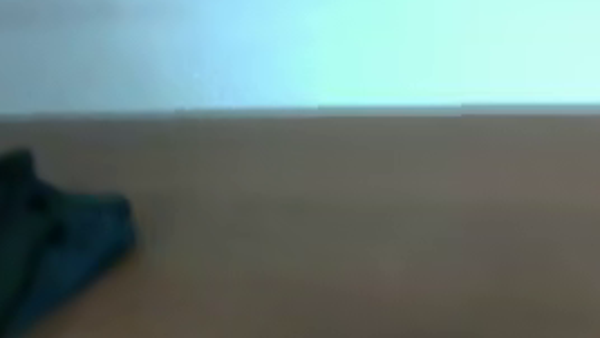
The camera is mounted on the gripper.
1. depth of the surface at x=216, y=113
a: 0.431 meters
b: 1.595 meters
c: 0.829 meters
c
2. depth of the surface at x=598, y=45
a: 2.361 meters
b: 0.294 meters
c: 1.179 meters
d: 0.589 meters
d
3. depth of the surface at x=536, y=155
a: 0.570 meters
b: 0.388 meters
a
